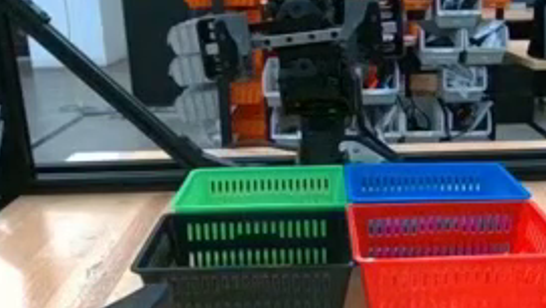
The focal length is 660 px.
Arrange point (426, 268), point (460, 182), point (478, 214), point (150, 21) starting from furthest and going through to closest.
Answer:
point (150, 21) > point (460, 182) > point (478, 214) > point (426, 268)

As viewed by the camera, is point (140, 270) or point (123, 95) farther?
point (123, 95)

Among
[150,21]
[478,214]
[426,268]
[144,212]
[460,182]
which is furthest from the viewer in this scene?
[150,21]

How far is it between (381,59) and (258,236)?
19.0 centimetres

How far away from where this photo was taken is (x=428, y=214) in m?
0.517

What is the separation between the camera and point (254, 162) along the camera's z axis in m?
0.822

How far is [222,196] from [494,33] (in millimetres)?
1840

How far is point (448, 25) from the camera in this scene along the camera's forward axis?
85.72 inches

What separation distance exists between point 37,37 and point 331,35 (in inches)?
13.44

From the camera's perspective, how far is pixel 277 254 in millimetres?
534

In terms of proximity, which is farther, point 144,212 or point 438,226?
point 144,212

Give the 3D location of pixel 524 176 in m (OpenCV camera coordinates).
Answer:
(0.292, 0.026, 0.738)

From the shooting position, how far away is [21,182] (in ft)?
2.534

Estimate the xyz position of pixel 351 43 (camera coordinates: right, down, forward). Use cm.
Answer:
(6.6, -9.1, 54.4)

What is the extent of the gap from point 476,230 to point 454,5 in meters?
1.812

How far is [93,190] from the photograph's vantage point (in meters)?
0.773

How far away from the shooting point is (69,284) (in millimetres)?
540

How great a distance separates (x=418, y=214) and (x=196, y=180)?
210 millimetres

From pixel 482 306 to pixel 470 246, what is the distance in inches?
3.83

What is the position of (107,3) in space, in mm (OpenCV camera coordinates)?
(-1172, -1072, 4852)

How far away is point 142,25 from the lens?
4.347 metres

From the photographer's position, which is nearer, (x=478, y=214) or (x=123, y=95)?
(x=478, y=214)

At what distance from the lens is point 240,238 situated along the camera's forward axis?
1.753 ft
